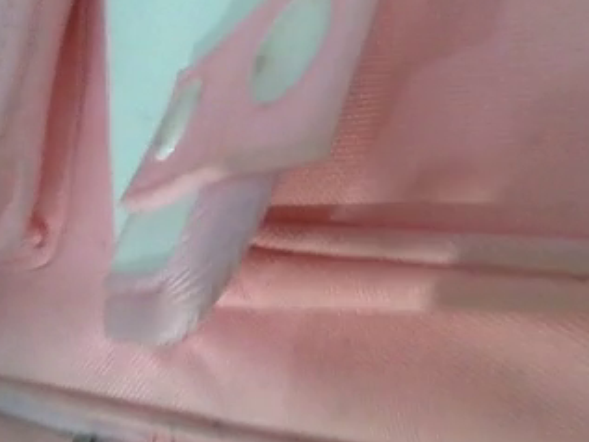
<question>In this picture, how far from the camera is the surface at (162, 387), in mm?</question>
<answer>It's roughly 150 mm from the lens.</answer>
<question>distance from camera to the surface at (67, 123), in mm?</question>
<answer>Its depth is about 167 mm.</answer>
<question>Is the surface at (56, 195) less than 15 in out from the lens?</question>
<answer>Yes.</answer>
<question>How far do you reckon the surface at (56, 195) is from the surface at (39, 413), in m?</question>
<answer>Estimated: 0.054 m.</answer>
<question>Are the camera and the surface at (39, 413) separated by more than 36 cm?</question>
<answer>No.</answer>
